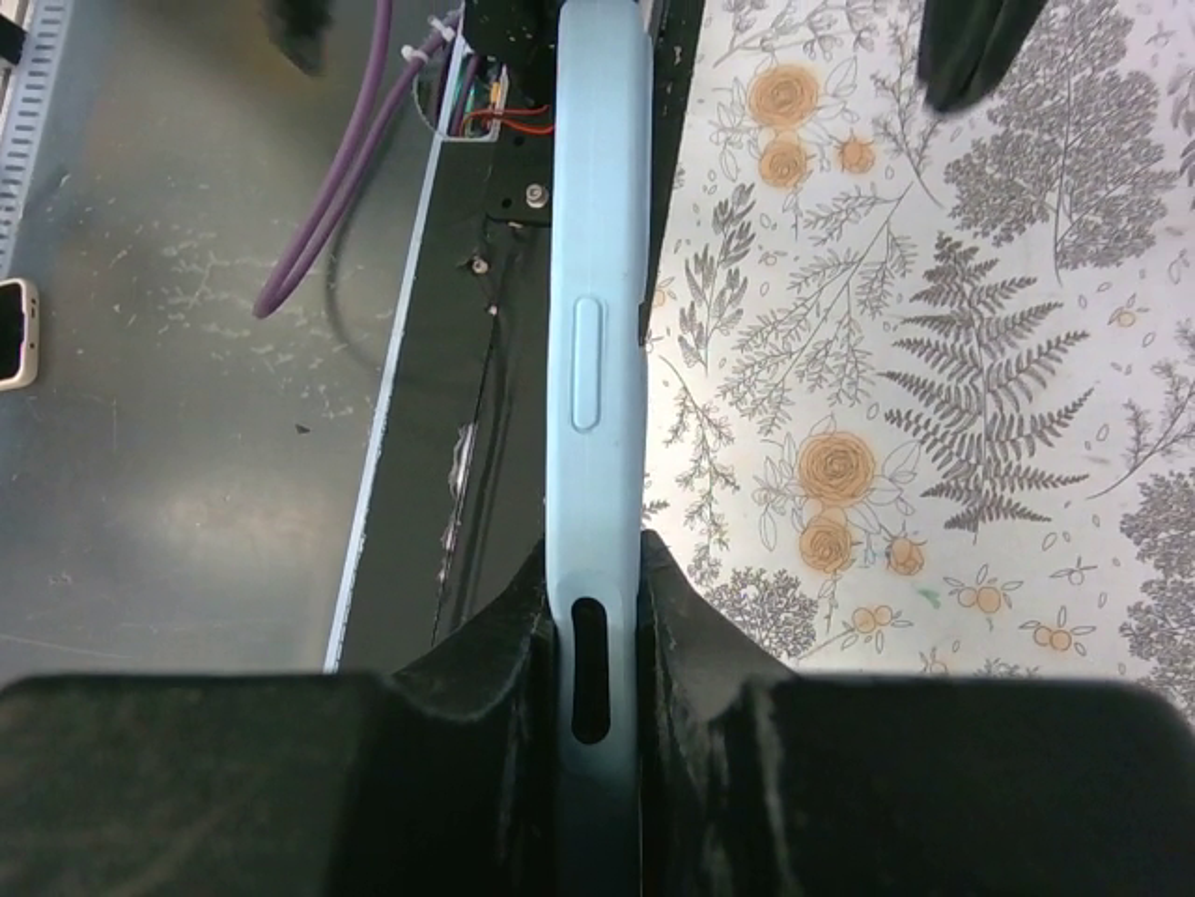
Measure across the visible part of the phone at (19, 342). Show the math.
Actual size ≈ 8.0 cm
Edges: (19, 279), (19, 387)
Size in the image = 387 − 279 = 108 px
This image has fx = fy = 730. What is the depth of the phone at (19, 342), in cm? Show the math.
Depth = focal length × actual size / size in the image = 730 × 8.0 / 108 = 54.1 cm
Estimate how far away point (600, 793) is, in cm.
9.4
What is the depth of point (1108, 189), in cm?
37.0
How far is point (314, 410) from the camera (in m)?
0.465
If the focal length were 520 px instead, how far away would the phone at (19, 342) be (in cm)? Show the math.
Depth = focal length × actual size / size in the image = 520 × 8.0 / 108 = 38.5 cm
